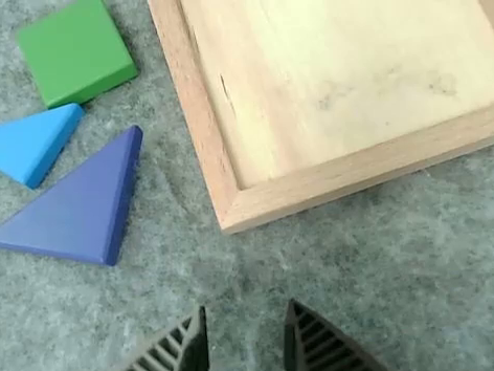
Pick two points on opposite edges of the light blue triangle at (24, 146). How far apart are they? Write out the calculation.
Actual size ≈ 2.4 cm
Endpoints: (16, 119), (36, 187)
Size in the image = √((36 − 16)² + (187 − 119)²) = 71 px
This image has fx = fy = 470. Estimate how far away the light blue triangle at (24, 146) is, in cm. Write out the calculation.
Distance = focal length × actual size / size in the image = 470 × 2.4 / 71 = 15.9 cm
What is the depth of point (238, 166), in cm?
14.8
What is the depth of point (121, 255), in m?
0.15
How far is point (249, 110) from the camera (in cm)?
15.1
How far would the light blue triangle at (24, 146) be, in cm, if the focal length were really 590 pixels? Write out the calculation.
Distance = focal length × actual size / size in the image = 590 × 2.4 / 71 = 19.9 cm
